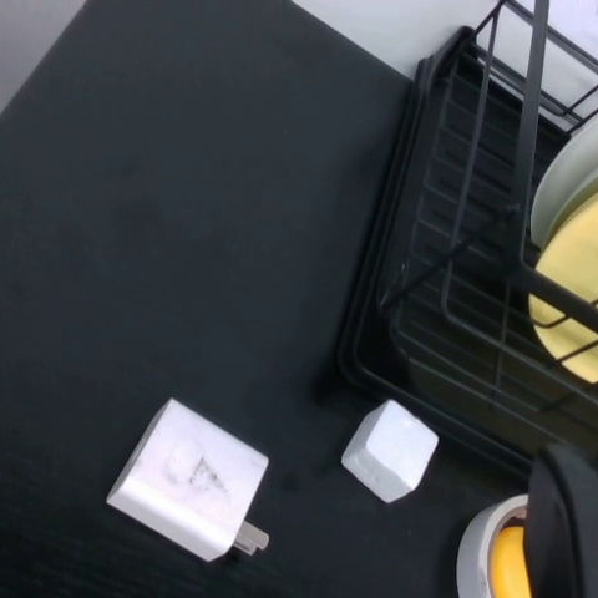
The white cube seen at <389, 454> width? 41 millimetres.
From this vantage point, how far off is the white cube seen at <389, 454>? 380 millimetres.
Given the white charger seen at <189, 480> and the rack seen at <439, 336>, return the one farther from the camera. The rack.
